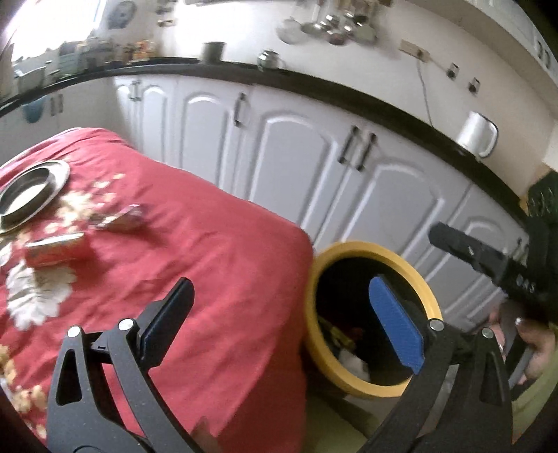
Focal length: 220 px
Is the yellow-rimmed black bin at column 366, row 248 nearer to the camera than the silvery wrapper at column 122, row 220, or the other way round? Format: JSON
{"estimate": "silvery wrapper"}

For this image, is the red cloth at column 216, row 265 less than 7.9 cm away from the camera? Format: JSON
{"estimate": false}

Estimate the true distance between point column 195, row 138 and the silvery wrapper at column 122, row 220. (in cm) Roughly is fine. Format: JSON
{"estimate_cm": 76}

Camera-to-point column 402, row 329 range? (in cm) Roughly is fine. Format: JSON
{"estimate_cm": 7}

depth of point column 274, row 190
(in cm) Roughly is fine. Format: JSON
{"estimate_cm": 79}

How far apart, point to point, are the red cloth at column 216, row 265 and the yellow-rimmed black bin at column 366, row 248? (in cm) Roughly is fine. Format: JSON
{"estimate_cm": 27}

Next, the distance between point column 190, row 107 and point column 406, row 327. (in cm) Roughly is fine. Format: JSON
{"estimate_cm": 96}

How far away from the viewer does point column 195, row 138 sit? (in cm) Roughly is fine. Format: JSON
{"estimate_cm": 83}

